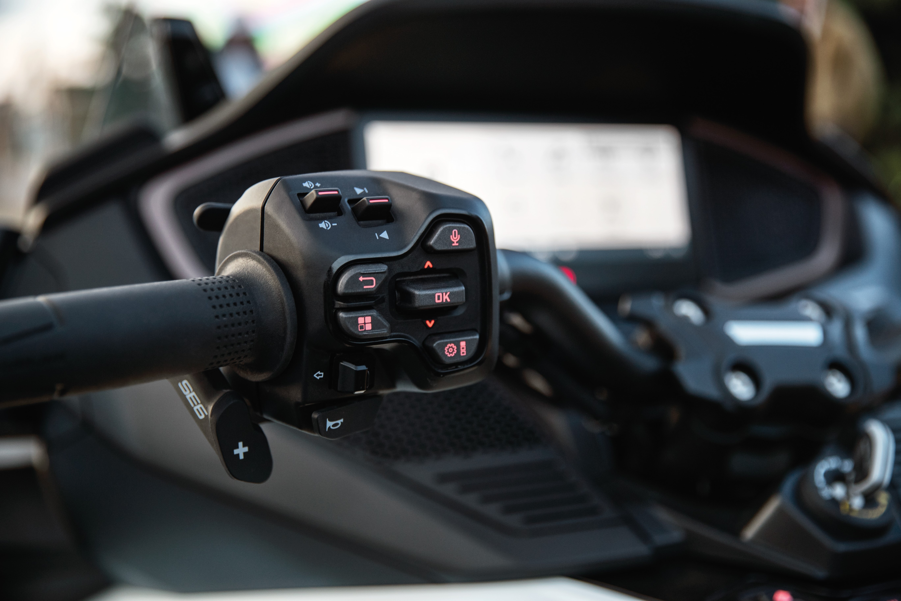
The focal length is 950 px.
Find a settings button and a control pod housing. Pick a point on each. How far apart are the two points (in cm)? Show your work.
Settings button: at (452, 346), depth ≈ 35.7 cm
Control pod housing: at (370, 289), depth ≈ 33.2 cm
Difference across the image ≈ 3.5 cm
Depth difference = 35.7 - 33.2 = 2.5 cm
Total distance = √(difference across the image² + depth difference²) = √(3.5² + 2.5²) = 4.3 cm
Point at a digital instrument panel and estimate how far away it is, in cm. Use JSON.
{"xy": [552, 179], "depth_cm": 70.9}
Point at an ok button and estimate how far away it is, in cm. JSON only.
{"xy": [430, 292], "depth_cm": 34.6}
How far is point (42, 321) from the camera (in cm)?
27.2
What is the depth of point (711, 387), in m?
0.485
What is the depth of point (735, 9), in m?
0.661
